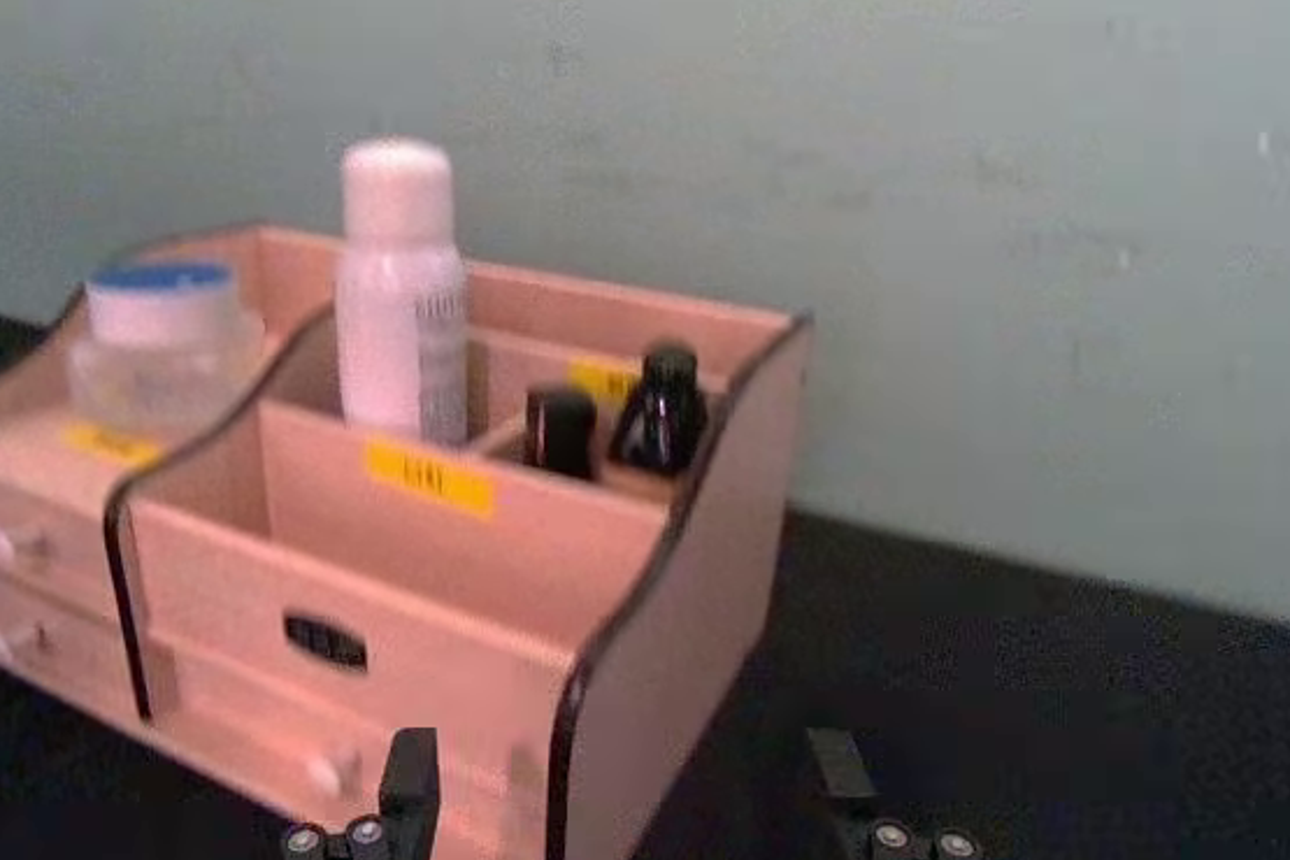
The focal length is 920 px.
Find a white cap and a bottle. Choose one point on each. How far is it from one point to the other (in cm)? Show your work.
White cap: at (396, 177), depth ≈ 28.1 cm
Bottle: at (403, 280), depth ≈ 29.2 cm
Difference across the image ≈ 2.9 cm
Depth difference = 29.2 - 28.1 = 1.1 cm
Distance = √(difference across the image² + depth difference²) = √(2.9² + 1.1²) = 3.1 cm
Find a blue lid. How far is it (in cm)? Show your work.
Location: (145, 275)
Opposite edges: (94, 277), (233, 277)
Apparent span = 233 - 94 = 139 px
Physical span ≈ 5.0 cm
Depth = focal length · physical span / apparent span = 920 · 5.0 / 139 = 33.1 cm
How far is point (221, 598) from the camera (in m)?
0.279
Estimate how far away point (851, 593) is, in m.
0.430
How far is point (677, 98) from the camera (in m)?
0.458
